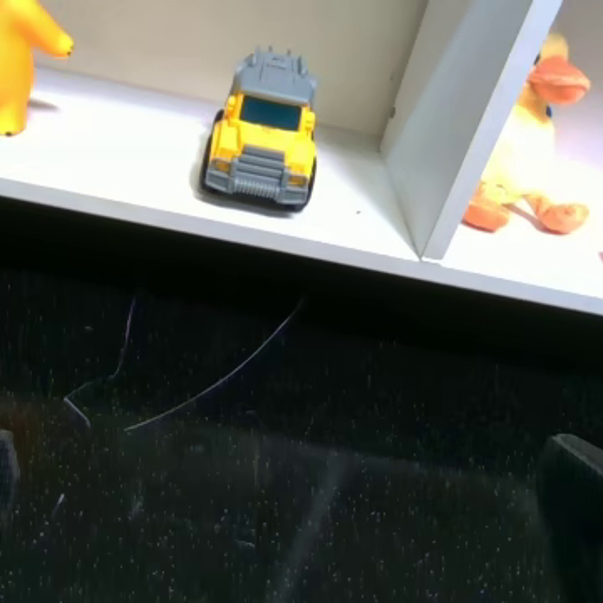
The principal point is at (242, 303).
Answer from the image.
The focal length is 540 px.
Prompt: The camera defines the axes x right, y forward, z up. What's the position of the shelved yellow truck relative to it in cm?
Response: (1.0, 27.9, 8.3)

